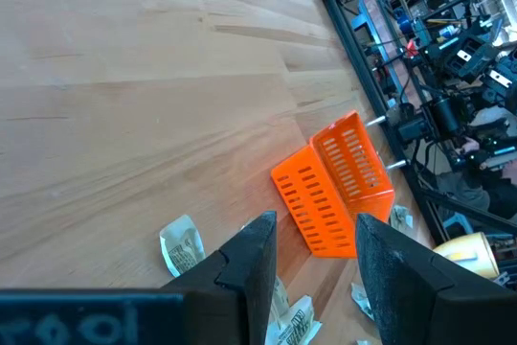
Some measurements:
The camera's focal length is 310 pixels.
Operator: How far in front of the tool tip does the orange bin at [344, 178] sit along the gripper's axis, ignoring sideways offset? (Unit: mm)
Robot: 266mm.
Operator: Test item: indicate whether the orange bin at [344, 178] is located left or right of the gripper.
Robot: Right.
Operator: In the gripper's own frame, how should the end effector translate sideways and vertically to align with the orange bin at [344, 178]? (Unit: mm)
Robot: Right by 53mm and down by 80mm.
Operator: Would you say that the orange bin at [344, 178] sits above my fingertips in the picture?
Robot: Yes.
